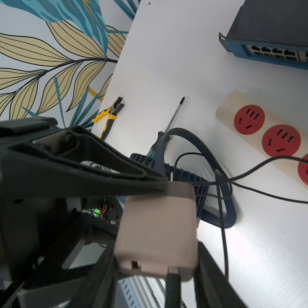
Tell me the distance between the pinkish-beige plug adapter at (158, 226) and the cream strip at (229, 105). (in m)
It's about 0.22 m.
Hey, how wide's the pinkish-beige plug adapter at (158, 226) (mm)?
Maybe 38 mm.
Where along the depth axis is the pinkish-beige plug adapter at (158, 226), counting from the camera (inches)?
3 in, roughly.
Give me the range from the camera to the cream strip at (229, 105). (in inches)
The camera is 10 in from the cream strip at (229, 105).
